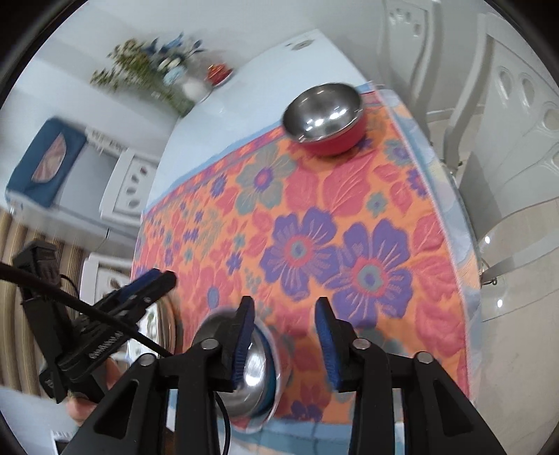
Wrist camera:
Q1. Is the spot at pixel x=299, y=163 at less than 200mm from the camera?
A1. No

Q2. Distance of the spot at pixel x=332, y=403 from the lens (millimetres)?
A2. It's 188mm away.

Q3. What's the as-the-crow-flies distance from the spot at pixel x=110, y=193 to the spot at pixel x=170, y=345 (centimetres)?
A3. Best guess: 69.5cm.

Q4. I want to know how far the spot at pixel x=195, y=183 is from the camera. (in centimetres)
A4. Approximately 47.0cm.

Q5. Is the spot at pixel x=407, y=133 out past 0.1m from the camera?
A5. Yes

